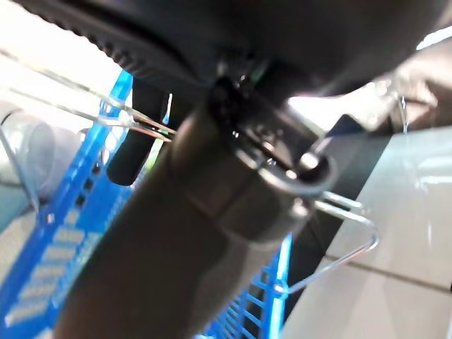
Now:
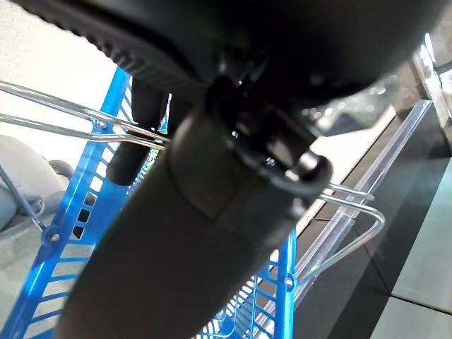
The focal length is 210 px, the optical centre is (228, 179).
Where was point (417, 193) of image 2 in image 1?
[361, 158]
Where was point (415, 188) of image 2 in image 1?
[360, 152]
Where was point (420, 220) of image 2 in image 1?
[362, 184]
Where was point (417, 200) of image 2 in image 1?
[361, 164]
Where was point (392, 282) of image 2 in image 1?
[328, 239]
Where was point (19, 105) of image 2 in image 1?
out of view
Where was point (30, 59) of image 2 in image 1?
out of view
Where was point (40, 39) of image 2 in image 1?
out of view
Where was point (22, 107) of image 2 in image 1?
out of view
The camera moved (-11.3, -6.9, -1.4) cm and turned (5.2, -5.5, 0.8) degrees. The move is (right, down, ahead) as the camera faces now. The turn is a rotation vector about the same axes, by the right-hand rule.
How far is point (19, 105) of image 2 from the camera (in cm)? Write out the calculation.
Same point in image 1: out of view, so can't triangulate
Estimated depth ≈ 38.1 cm
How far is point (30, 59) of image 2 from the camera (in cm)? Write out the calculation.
Same point in image 1: out of view, so can't triangulate
Estimated depth ≈ 40.1 cm
